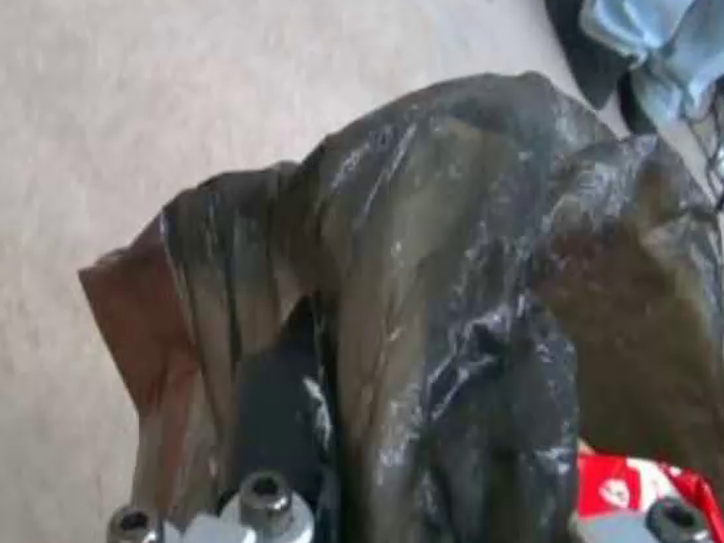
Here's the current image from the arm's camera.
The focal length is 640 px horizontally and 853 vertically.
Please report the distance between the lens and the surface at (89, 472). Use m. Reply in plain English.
It's roughly 0.356 m from the lens.
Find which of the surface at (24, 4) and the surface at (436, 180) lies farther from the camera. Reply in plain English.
The more distant is the surface at (24, 4).
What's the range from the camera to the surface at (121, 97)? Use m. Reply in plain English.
Somewhere near 0.507 m.
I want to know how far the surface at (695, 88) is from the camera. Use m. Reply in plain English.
The surface at (695, 88) sits about 1.430 m away.
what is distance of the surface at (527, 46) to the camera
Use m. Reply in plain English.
Estimated at 1.249 m.
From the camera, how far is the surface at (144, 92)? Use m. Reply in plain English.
The depth is 0.527 m.
